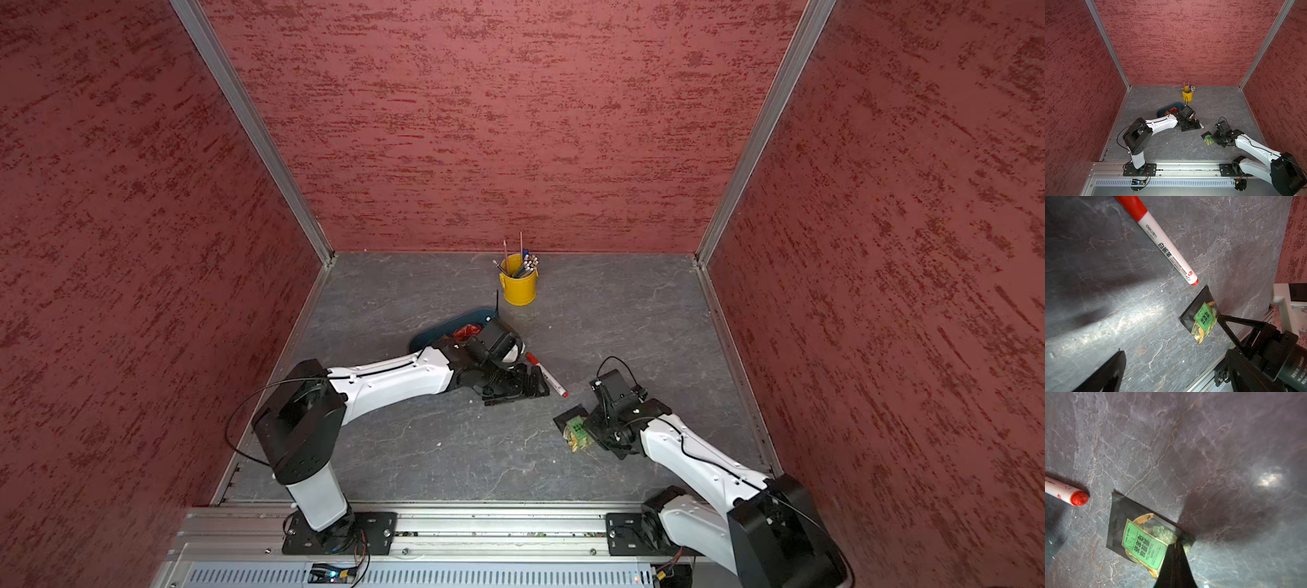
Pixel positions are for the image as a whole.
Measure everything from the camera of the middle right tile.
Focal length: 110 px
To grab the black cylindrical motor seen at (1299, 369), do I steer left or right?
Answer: right
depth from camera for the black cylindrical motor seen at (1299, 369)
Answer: 14.2 cm
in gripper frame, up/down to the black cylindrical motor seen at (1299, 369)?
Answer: 5.8 cm down
